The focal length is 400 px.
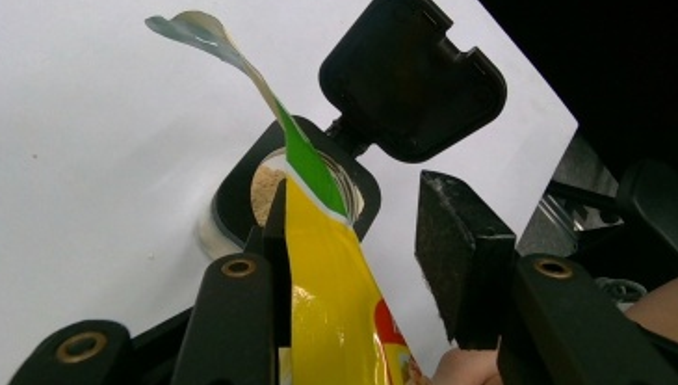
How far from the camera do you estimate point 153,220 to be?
244 mm

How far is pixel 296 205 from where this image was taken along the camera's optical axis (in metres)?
0.096

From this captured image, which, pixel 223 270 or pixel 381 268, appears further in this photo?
pixel 381 268

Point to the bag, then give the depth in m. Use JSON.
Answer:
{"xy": [335, 302], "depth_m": 0.080}

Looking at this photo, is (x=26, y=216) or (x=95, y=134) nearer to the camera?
(x=26, y=216)

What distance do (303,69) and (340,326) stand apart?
0.274 m

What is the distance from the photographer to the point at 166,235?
0.804 ft

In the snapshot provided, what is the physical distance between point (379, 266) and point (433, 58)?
17.8 centimetres

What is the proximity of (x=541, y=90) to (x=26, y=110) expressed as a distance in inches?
18.33

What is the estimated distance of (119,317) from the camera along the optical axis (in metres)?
0.223

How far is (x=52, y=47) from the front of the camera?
0.242 metres

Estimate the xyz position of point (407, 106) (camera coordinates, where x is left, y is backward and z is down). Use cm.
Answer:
(-3.3, -19.4, -4.1)

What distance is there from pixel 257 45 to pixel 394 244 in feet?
0.613

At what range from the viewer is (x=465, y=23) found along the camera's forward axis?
420 millimetres

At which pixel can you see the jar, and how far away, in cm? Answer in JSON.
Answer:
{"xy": [236, 185], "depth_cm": 19.1}

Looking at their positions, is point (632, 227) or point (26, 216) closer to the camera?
point (26, 216)

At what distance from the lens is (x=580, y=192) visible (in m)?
1.356

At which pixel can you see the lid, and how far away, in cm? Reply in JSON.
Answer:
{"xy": [413, 69], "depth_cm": 18.0}

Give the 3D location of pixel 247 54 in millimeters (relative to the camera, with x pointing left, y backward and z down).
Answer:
(68, -302, -103)

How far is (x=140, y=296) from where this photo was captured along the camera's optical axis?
0.755 feet
